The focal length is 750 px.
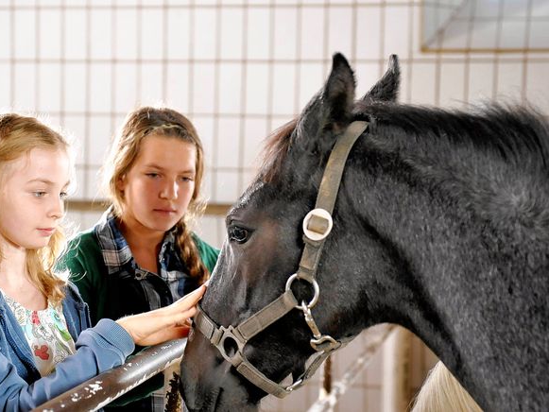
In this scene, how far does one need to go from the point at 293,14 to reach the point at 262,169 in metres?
2.82

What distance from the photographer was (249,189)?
1.23 metres

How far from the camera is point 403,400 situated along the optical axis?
11.4ft

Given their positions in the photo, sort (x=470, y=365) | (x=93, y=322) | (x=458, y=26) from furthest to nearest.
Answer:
(x=458, y=26) → (x=93, y=322) → (x=470, y=365)

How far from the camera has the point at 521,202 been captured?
106 centimetres

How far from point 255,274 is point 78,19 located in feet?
10.7

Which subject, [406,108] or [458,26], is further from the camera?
[458,26]

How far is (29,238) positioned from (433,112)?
0.70 meters

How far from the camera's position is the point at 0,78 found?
418cm

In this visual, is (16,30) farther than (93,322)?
Yes

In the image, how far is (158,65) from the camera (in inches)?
159

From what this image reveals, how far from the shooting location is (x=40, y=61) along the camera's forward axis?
4.14 meters

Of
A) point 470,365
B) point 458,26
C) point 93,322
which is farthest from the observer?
point 458,26

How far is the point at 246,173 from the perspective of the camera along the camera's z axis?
13.0ft

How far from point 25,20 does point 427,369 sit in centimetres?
284

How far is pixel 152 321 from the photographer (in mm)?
1353

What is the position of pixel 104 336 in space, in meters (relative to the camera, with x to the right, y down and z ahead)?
(-0.28, 0.22, 1.24)

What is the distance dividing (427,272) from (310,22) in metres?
2.97

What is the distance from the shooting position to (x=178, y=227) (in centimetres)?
191

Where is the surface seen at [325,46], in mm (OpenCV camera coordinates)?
(263, -820, 3866)

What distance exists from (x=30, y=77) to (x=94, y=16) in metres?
0.49

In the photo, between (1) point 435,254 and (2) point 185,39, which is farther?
(2) point 185,39

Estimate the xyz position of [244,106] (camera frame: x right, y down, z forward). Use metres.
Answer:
(-0.16, -0.53, 3.96)
